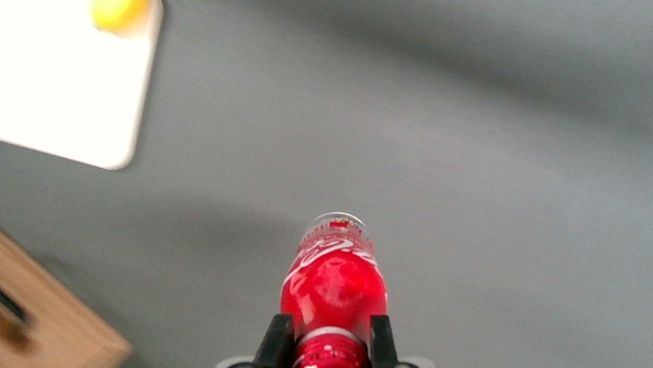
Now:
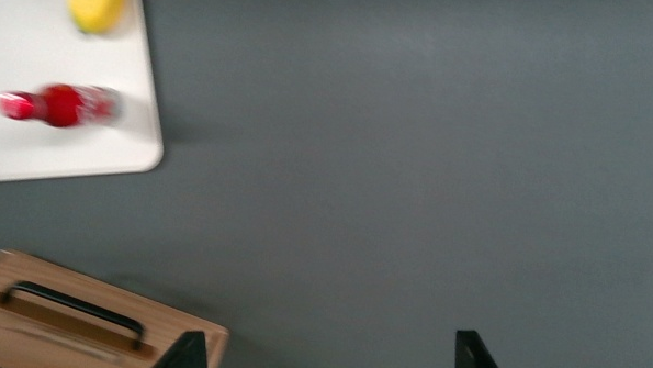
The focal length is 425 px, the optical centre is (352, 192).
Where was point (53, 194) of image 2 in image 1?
[18, 162]
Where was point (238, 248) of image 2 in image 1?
[171, 272]
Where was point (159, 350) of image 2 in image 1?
[43, 349]
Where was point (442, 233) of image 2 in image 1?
hidden
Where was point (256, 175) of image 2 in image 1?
[211, 208]
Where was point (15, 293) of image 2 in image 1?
out of view
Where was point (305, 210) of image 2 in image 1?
[247, 258]
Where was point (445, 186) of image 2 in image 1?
[392, 281]
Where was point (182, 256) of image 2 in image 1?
[116, 261]
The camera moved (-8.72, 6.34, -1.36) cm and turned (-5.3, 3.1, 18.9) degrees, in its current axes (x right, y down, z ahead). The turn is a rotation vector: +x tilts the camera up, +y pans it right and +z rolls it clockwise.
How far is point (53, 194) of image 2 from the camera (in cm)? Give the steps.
Same point in image 1: (18, 162)
Lens distortion: small
Corrected for the turn = (18, 162) rotated by (5.3, -3.1, -18.9) degrees = (-18, 240)
Shift in x = -18 - 53 = -71 px
Pixels from centre = -18 - 352 = -370 px
Depth = (focal length × move right - pixels from centre × move ahead) / shift = (425 × (-8.72) - (-370) × (-1.36)) / (-71) = (-3706 - 503.2) / (-71) = -4209.2 / (-71) = 59.3 cm
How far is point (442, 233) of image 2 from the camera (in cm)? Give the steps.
Same point in image 1: hidden, so can't triangulate
Depth ≈ 66.4 cm
